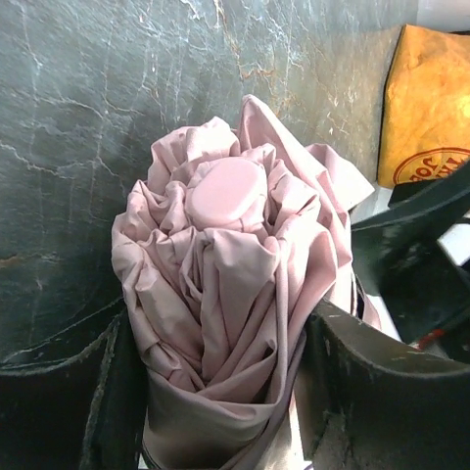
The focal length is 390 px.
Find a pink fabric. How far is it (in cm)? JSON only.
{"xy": [231, 240], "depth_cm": 9.8}
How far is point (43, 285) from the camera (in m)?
0.110
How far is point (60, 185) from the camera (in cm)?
10.6
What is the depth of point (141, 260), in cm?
10.3
